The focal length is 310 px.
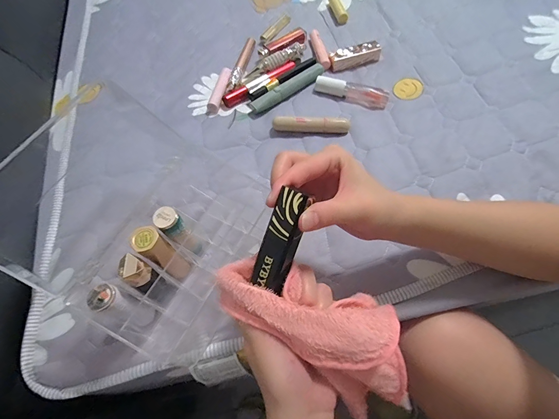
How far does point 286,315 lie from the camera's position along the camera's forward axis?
0.197 m

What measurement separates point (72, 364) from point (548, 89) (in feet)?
2.250

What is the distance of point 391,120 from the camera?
17.21 inches

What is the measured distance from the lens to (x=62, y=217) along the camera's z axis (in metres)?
0.394

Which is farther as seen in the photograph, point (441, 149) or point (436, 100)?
point (436, 100)

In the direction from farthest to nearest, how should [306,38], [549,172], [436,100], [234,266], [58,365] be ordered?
[306,38] → [436,100] → [549,172] → [58,365] → [234,266]

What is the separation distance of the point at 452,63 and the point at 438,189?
0.236 metres

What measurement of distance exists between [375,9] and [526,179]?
1.282 ft

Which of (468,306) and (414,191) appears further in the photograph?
(414,191)

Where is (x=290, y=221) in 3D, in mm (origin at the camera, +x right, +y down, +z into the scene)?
(7, 8, 202)

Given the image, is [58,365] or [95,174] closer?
[58,365]

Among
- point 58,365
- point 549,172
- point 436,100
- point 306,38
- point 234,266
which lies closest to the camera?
point 234,266

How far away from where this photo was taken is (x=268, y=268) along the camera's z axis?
210 mm

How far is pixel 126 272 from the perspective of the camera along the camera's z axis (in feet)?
0.852

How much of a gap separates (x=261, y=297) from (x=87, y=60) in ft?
1.831

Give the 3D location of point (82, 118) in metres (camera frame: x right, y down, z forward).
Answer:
(-0.295, -0.137, 0.470)

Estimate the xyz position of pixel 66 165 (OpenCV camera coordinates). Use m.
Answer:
(-0.296, -0.061, 0.435)

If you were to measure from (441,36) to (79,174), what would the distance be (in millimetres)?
590

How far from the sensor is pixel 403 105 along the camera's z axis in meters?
0.449

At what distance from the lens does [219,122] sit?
0.447 m

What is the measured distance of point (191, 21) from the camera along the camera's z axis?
0.561m

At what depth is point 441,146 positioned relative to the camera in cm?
40.1

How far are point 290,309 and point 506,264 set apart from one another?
239 millimetres
